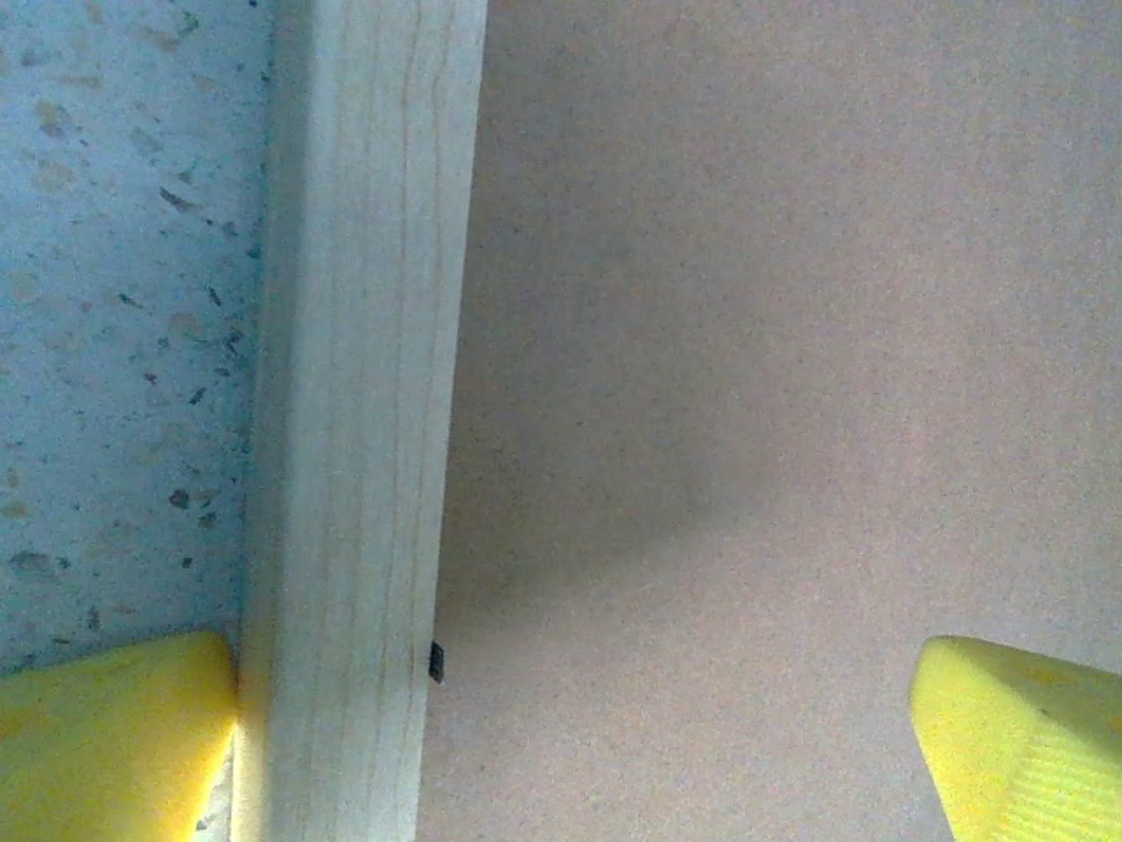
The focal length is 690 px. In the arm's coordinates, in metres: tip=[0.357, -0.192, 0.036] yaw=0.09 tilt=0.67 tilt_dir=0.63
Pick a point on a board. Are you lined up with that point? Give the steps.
Board: at (754, 385)
Going straight down, the gripper lands at: (512, 626)
Gap right in the image ≈ 0.058 m
Gap up in the image ≈ 0.035 m
Image right, in the arm's axes = (cos(yaw), sin(yaw)) = (cos(0.09), sin(0.09)) = (0.996, 0.090)
Image up, in the arm's axes = (-sin(yaw), cos(yaw)) = (-0.090, 0.996)
Move = gap right × image right + gap up × image up = 0.058 × (0.996, 0.090) + 0.035 × (-0.090, 0.996) = (0.055, 0.040) m
New position = tip + move = (0.357, -0.192) + (0.055, 0.040) = (0.412, -0.152) m
Distance to move = √(0.055² + 0.040²) = 0.068 m
Lined up (within 0.02 m)? 0.068 ≥ 0.02, so no
